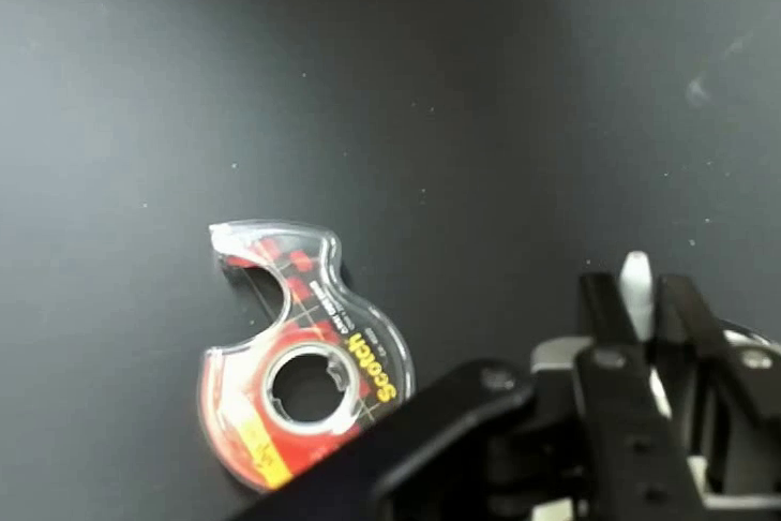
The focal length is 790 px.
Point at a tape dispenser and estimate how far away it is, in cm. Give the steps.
Pixel: (331, 326)
Edge pixels: (199, 386), (347, 289)
Span in pixels = sqrt((347 - 199)**2 + (386 - 289)**2) = 177 px
Actual span ~ 5.4 cm
Distance = focal length * actual span / span in pixels = 790 * 5.4 / 177 = 24.1 cm
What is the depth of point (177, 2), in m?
0.301
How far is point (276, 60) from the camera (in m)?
0.302
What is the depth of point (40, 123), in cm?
27.2
